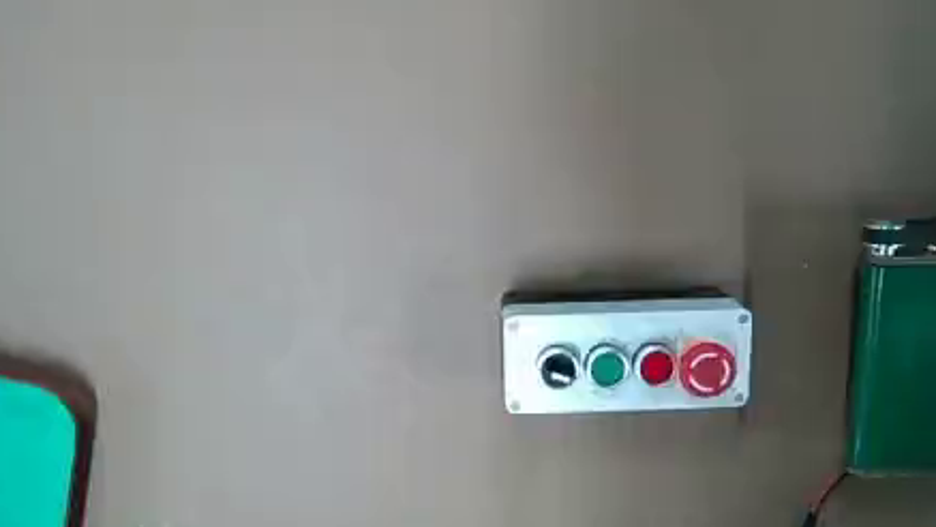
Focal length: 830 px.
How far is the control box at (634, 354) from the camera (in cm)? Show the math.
True size ≈ 16.9 cm
Edge pixels: (504, 357), (750, 352)
Size in the image = sqrt((750 - 504)^2 + (357 - 352)^2) = 246 px
Distance = focal length * true size / size in the image = 830 * 16.9 / 246 = 57.0 cm
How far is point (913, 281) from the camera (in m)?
0.565
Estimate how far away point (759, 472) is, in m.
0.663
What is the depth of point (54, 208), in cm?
61.8
